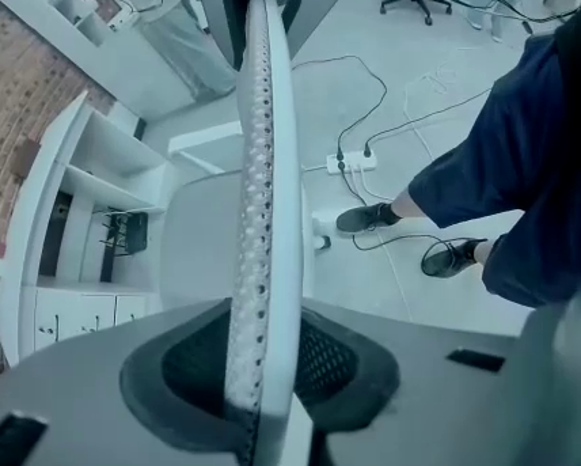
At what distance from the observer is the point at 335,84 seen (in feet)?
3.255

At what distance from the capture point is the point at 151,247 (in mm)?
1080

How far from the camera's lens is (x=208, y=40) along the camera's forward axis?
871 mm

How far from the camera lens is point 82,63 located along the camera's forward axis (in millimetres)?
623

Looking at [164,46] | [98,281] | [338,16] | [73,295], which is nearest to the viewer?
[73,295]

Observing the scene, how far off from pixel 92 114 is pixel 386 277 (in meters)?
1.463

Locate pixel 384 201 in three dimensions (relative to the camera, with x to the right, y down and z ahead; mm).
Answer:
(400, -122, 845)

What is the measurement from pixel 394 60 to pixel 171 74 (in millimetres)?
1451

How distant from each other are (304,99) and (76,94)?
157.9 cm

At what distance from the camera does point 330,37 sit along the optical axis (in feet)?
3.535

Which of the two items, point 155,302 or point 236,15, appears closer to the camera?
point 236,15

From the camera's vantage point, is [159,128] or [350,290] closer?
[350,290]

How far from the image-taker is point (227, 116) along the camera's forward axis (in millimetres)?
1148

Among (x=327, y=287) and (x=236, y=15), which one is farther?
(x=327, y=287)

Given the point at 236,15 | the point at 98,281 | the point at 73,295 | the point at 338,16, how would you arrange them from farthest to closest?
the point at 338,16 > the point at 98,281 > the point at 73,295 > the point at 236,15

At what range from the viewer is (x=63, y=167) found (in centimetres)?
47.2

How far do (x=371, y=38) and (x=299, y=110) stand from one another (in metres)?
0.821

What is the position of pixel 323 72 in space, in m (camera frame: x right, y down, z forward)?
(0.242, -0.951, 1.024)

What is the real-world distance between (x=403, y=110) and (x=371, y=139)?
0.856 feet

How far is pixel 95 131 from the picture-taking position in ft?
2.174

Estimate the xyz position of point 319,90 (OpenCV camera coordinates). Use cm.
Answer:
(19.7, -80.0, 100.7)

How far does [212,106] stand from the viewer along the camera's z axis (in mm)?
1195

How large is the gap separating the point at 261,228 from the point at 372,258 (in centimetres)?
82.8
